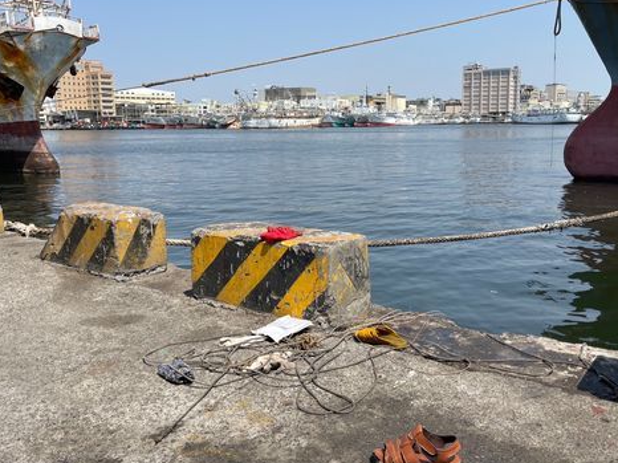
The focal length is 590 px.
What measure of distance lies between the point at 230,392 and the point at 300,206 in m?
16.2

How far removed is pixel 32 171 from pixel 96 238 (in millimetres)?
25158

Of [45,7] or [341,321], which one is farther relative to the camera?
[45,7]

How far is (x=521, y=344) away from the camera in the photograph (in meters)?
4.08

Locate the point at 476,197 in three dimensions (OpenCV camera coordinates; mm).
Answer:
(6161, -1266, 21308)

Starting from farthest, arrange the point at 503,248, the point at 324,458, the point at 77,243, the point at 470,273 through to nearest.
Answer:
1. the point at 503,248
2. the point at 470,273
3. the point at 77,243
4. the point at 324,458

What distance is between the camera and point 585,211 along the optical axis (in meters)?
16.7

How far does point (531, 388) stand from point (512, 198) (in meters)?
18.4

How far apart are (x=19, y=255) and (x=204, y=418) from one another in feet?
15.4

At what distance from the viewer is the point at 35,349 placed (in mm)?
4255

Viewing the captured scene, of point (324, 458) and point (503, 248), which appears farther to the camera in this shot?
point (503, 248)

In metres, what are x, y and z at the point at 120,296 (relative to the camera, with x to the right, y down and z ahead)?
(-1.70, 0.58, 5.35)

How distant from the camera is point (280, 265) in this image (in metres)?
4.59

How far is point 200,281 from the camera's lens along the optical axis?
203 inches

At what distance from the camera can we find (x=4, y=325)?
15.6ft

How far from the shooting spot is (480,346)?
407 centimetres

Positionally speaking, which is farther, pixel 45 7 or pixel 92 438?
pixel 45 7

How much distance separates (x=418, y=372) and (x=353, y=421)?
71 centimetres

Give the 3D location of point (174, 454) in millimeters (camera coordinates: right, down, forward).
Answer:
(-657, 1088, 2938)

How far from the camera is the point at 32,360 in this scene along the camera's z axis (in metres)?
4.08

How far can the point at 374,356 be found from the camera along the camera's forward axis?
3933 mm

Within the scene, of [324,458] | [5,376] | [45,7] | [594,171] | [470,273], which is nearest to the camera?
[324,458]

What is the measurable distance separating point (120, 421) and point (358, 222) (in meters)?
13.2
